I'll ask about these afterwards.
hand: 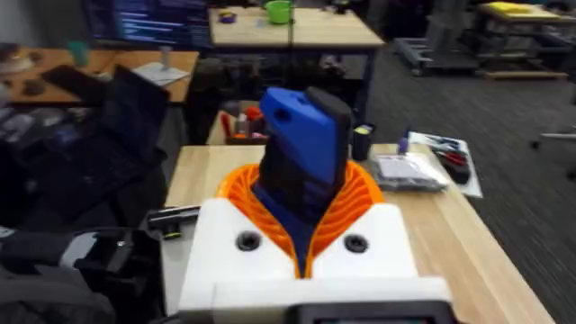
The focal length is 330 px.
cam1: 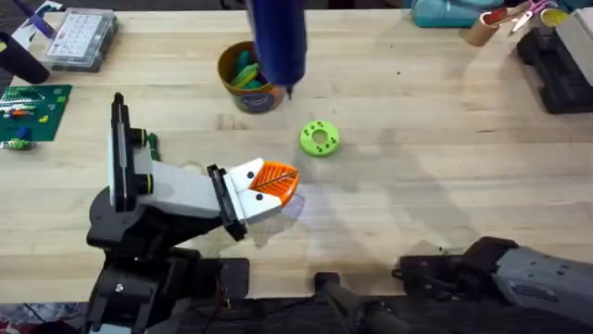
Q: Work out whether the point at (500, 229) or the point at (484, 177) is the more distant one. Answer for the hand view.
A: the point at (484, 177)
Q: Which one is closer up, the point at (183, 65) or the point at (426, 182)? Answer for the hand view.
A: the point at (426, 182)
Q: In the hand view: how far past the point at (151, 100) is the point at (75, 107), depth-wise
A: approximately 0.43 m
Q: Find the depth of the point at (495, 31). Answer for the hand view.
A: approximately 3.71 m
